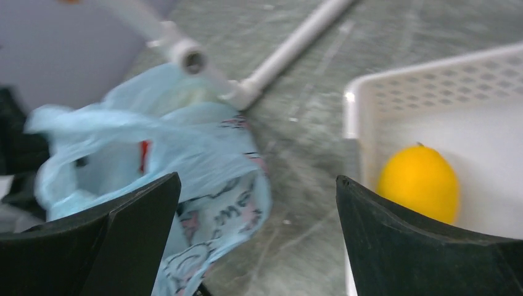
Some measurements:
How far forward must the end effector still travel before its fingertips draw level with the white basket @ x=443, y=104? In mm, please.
130 mm

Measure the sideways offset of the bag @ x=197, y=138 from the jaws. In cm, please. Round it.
left 5 cm

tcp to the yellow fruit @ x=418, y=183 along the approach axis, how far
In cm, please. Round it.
4 cm

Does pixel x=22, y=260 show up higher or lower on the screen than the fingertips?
lower

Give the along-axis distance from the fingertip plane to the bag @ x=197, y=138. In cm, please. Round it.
7 cm

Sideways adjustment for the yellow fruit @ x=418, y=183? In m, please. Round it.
right 0.13 m

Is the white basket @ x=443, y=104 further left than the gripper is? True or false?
false

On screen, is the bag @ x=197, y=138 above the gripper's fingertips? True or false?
true

